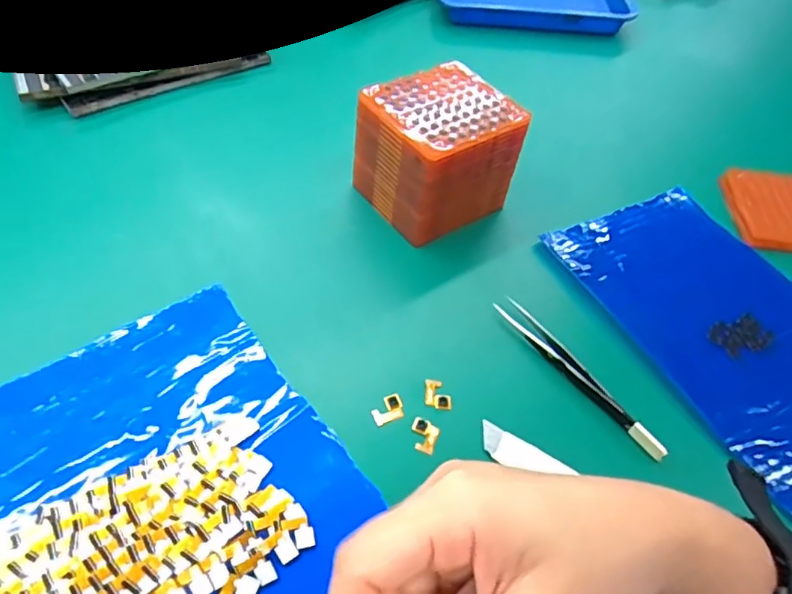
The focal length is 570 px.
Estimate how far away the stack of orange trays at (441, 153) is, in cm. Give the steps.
Edges: (441, 63), (441, 236)
True size parallel to the image plane ≈ 12.4 cm
Size in the image = 236 - 63 = 173 px
Depth = focal length * true size / size in the image = 570 * 12.4 / 173 = 40.9 cm
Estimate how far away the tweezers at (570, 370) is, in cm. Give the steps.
Edges: (497, 304), (661, 460)
True size parallel to the image plane ≈ 13.4 cm
Size in the image = sqrt((661 - 497)^2 + (460 - 304)^2) = 226 px
Depth = focal length * true size / size in the image = 570 * 13.4 / 226 = 33.8 cm
